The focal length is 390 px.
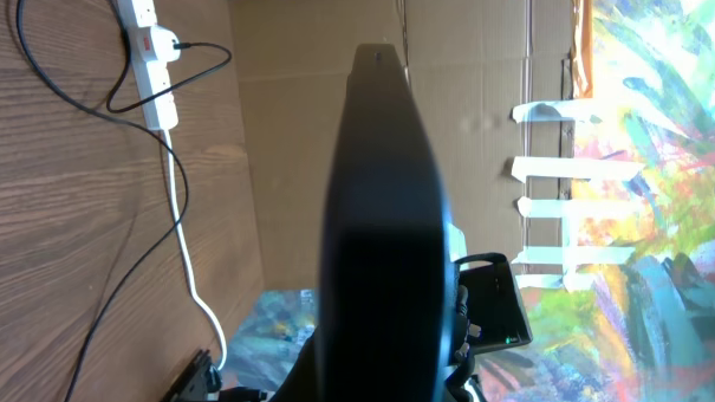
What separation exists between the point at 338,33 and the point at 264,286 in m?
0.724

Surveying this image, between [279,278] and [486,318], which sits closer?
[486,318]

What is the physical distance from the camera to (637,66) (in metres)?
0.958

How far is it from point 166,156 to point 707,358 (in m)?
1.515

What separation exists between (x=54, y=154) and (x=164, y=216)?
0.735ft

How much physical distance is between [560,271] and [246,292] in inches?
33.97

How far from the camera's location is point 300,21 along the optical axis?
973 millimetres

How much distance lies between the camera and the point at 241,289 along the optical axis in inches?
37.26

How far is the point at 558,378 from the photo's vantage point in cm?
116.0

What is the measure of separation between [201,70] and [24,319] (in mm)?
573

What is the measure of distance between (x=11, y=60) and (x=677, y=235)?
1.414 m

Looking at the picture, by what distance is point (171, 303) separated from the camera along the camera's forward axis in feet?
2.102

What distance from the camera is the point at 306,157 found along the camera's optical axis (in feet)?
3.441

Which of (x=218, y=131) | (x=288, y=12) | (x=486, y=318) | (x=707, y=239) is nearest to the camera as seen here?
(x=486, y=318)

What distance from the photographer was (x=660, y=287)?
42.55 inches

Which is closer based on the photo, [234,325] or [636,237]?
[234,325]

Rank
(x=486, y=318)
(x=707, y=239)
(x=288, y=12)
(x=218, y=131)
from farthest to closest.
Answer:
(x=707, y=239), (x=288, y=12), (x=218, y=131), (x=486, y=318)

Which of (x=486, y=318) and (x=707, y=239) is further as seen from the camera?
(x=707, y=239)

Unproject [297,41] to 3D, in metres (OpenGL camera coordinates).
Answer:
(-0.156, 0.410, -0.984)

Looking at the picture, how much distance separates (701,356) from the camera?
3.662 feet

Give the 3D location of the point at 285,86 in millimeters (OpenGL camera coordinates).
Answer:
(-190, 301, -1010)

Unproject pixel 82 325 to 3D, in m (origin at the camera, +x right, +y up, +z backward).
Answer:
(-0.327, -0.148, -0.449)

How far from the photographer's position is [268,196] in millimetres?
1076
